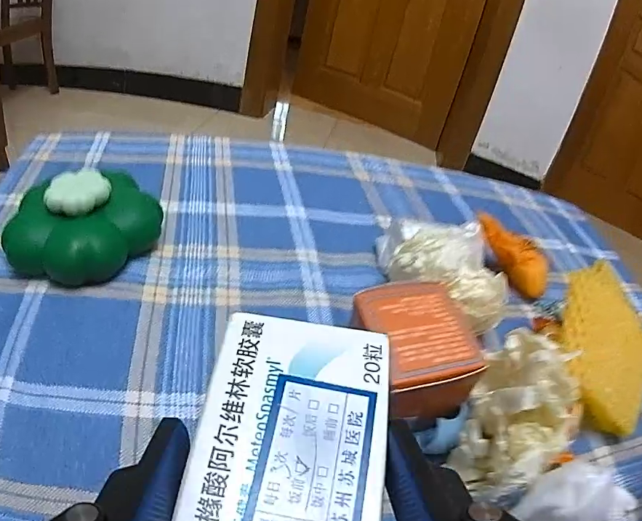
The distance between the camera and pixel (464, 471) comes out to 6 in.
The distance between the camera and pixel (261, 386) comes out to 4 in.
The distance between the camera and pixel (227, 54) comes out to 68 in.
